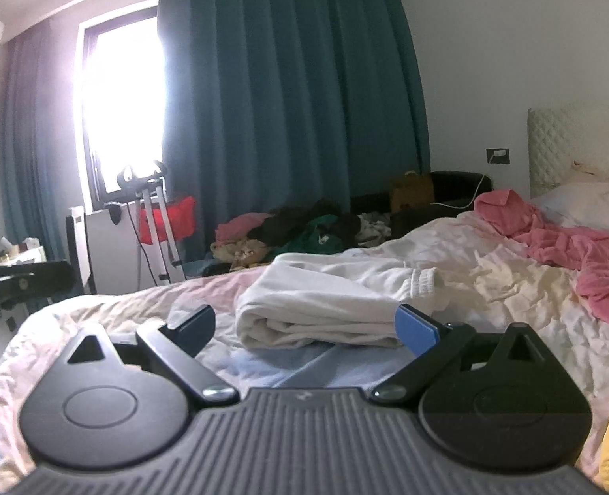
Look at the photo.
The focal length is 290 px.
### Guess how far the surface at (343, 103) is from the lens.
5.3 ft

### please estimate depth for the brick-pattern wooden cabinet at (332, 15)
Brick-pattern wooden cabinet not visible

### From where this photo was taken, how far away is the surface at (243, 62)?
4.7 ft

